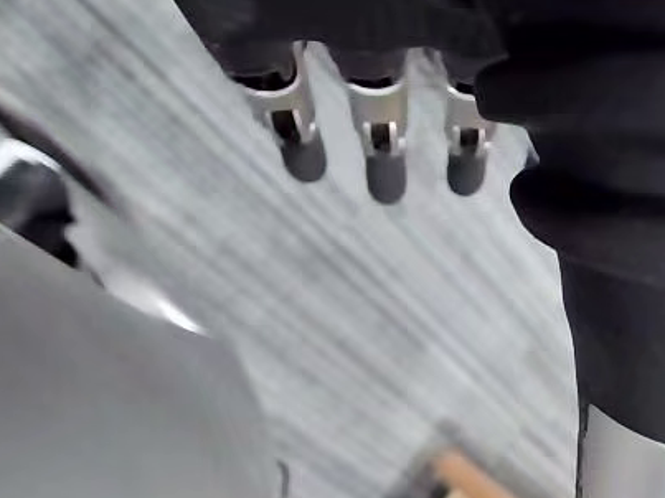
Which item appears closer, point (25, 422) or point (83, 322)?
point (25, 422)

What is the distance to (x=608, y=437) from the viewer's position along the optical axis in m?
0.066

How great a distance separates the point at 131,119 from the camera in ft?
1.877

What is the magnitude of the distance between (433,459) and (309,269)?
1.224 ft

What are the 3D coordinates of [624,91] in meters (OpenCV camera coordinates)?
(0.030, -0.016, 0.049)

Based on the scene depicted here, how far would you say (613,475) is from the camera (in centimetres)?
6.7

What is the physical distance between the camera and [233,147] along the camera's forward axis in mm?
612

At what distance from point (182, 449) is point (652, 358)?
0.567 feet

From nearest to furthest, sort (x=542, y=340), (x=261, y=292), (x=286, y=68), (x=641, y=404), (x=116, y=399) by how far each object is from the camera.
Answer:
(x=641, y=404) → (x=286, y=68) → (x=116, y=399) → (x=261, y=292) → (x=542, y=340)

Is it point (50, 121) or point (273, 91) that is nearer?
point (273, 91)

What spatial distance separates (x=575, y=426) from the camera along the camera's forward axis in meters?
0.864

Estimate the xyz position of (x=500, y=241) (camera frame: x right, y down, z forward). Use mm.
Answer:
(266, -12, 763)

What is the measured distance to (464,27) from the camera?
79mm

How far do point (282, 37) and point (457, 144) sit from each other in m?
0.079

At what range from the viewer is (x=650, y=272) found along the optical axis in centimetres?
5.4

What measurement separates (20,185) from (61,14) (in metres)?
0.166

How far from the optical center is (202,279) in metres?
0.616

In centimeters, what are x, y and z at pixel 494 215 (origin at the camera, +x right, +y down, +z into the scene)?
(25.0, -5.3, 75.2)

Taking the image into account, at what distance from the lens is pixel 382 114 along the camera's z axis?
16.8 cm

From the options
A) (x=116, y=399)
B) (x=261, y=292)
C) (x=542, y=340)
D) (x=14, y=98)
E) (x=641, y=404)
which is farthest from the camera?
(x=542, y=340)

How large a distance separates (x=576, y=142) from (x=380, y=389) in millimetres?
697

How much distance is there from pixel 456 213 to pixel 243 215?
305mm
